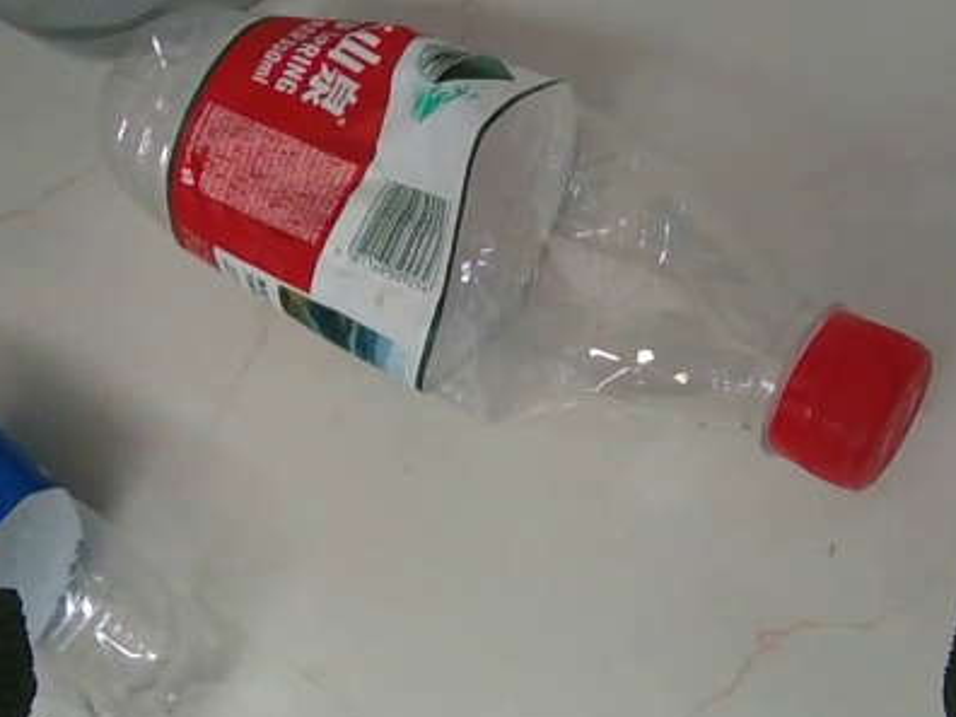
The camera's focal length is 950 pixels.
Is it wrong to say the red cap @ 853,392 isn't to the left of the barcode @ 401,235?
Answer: no
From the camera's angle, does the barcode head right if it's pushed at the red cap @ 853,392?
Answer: yes
